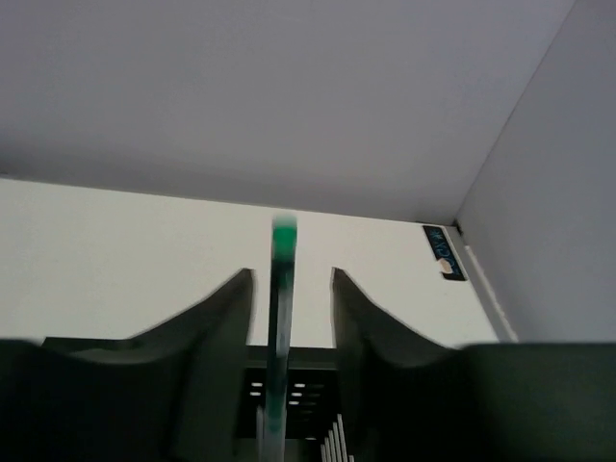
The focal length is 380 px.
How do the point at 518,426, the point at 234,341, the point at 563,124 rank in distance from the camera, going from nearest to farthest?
1. the point at 518,426
2. the point at 234,341
3. the point at 563,124

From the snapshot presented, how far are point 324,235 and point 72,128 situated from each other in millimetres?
368

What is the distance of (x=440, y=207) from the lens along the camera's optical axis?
621 millimetres

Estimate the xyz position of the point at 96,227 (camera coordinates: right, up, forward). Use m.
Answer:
(-0.257, 0.011, 0.454)

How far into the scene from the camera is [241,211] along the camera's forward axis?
0.524 meters

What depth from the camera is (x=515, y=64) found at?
1.544ft

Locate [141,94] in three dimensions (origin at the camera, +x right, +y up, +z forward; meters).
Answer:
(-0.213, 0.180, 0.475)

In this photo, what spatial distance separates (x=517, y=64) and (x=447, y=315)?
327 mm

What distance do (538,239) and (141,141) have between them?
527 mm

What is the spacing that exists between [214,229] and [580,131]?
43.7cm

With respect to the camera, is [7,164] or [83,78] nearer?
[83,78]

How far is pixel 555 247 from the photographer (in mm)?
420

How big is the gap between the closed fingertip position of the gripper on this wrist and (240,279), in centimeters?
2.5

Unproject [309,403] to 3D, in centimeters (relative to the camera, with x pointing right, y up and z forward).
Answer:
(0.1, -11.1, 25.0)

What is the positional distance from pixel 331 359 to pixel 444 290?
29.5 cm

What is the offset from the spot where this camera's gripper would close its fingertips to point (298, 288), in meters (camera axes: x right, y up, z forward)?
(-0.005, -0.043, 0.292)

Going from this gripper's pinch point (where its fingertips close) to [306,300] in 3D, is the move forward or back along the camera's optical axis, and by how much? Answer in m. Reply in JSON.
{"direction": "forward", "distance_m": 0.280}

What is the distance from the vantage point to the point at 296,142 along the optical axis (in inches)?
20.88

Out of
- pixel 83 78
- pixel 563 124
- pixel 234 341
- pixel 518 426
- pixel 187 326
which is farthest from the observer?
pixel 83 78

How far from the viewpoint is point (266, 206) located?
0.596 meters

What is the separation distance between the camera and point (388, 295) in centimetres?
45.7

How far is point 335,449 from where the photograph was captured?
9.74 inches

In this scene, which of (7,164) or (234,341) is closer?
(234,341)

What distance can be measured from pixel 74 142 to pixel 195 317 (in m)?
0.532

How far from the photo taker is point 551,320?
41.6cm

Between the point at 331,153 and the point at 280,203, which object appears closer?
the point at 331,153

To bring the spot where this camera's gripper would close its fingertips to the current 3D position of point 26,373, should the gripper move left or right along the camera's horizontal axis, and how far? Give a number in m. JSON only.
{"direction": "left", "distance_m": 0.019}
